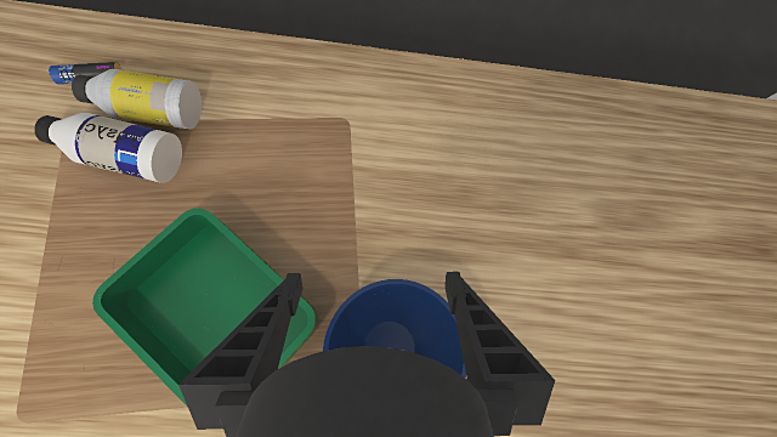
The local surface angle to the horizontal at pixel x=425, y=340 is 44 degrees.
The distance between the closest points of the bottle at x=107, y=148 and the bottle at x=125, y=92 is 0.6 centimeters.
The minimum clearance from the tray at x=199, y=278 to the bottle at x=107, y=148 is 5.6 centimeters.
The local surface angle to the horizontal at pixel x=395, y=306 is 49 degrees.
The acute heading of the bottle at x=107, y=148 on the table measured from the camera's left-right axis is 13 degrees.
